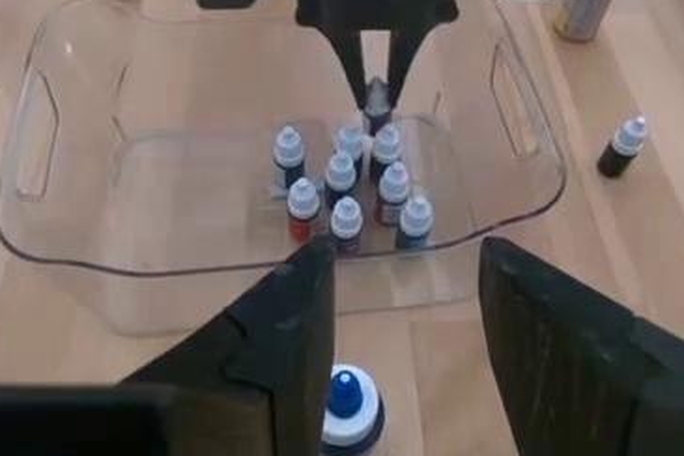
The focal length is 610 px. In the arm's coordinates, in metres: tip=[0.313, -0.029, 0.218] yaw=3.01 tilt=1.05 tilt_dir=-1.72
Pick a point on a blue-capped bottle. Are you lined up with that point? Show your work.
Blue-capped bottle: pixel (346, 421)
Going straight down, the gripper lands: below the picture
Gap right in the picture ≈ -0.005 m
Gap up in the picture ≈ 0.022 m
Picture right, in the arm's axes = (cos(yaw), sin(yaw)) = (cos(3.01), sin(3.01)) = (-0.991, 0.131)
Picture up, in the arm's axes = (-sin(yaw), cos(yaw)) = (-0.131, -0.991)
Move = gap right × picture right + gap up × picture up = -0.005 × (-0.991, 0.131) + 0.022 × (-0.131, -0.991) = (0.002, -0.022) m
New position = tip + move = (0.313, -0.029) + (0.002, -0.022) = (0.315, -0.051) m
Distance to move = √(0.002² + (-0.022)²) = 0.022 m
Lined up (within 0.02 m)? 0.022 ≥ 0.02, so no
